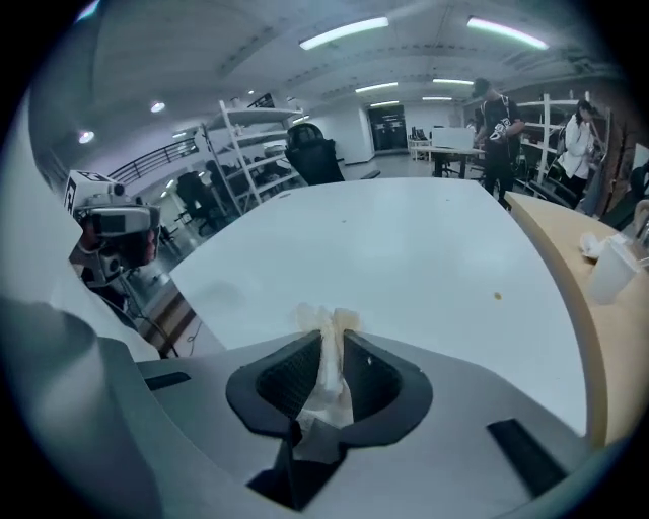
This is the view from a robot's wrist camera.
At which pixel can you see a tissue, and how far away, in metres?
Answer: (328, 355), 0.087 metres
